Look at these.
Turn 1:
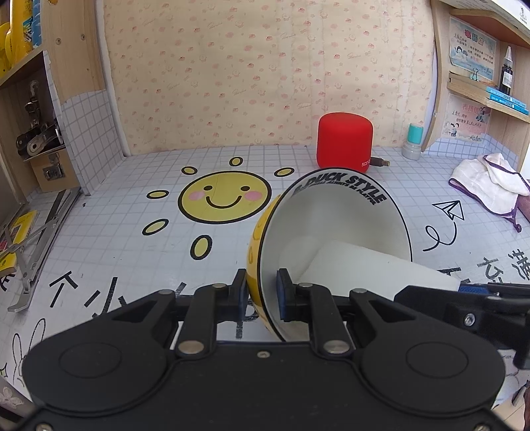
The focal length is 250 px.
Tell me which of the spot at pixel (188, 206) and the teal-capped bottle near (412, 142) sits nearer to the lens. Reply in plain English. Between the spot at pixel (188, 206) and the teal-capped bottle near (412, 142), the lens is nearest to the spot at pixel (188, 206).
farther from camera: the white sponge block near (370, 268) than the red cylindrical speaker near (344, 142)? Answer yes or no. no
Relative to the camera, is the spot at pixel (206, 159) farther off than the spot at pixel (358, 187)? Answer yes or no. yes
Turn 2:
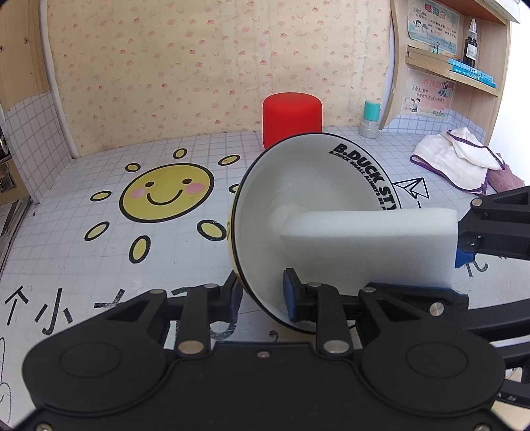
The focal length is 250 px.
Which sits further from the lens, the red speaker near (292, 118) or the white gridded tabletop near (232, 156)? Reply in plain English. Of the two, the white gridded tabletop near (232, 156) and the red speaker near (292, 118), the farther is the white gridded tabletop.
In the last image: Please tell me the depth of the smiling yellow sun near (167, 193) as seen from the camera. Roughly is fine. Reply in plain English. The camera sees the smiling yellow sun near (167, 193) at a depth of 269 mm.
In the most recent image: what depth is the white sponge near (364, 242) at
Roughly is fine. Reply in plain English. The distance from the camera to the white sponge near (364, 242) is 108 mm.
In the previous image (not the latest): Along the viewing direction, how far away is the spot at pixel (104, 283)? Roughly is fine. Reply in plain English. The spot at pixel (104, 283) sits 198 mm from the camera.
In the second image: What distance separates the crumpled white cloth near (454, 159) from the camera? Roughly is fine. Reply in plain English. Seen from the camera, the crumpled white cloth near (454, 159) lies at a depth of 308 mm.
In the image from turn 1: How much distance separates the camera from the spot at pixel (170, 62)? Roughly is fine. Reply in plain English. Along the camera's viewing axis, the spot at pixel (170, 62) is 323 mm out.
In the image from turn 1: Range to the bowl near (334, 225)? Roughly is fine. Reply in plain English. Seen from the camera, the bowl near (334, 225) lies at a depth of 163 mm.
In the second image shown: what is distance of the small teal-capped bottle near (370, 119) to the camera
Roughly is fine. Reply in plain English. Measured from the camera, the small teal-capped bottle near (370, 119) is 365 mm away.
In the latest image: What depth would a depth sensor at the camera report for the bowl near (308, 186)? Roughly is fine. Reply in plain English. From the lens, the bowl near (308, 186) is about 148 mm away.
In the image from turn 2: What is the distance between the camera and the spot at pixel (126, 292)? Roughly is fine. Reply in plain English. From where the picture was taken, the spot at pixel (126, 292) is about 170 mm away.
